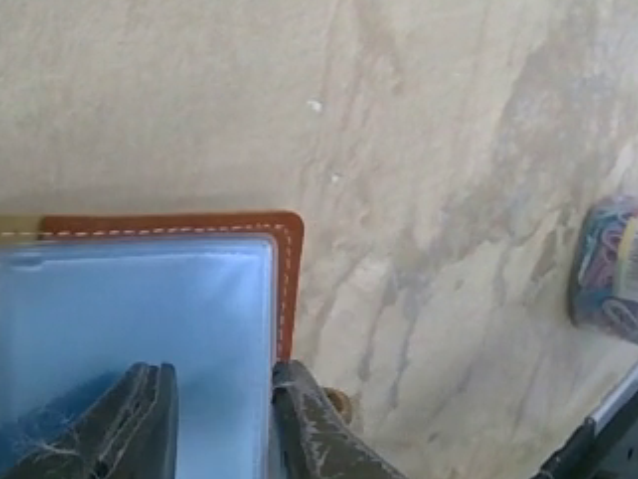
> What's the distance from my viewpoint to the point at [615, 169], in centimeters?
36 cm
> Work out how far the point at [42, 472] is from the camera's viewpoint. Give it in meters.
0.09 m
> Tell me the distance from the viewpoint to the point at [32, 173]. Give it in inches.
5 in
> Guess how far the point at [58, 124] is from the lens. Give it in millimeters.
142 mm
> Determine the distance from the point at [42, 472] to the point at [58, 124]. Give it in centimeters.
7 cm
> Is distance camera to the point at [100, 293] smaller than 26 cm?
yes
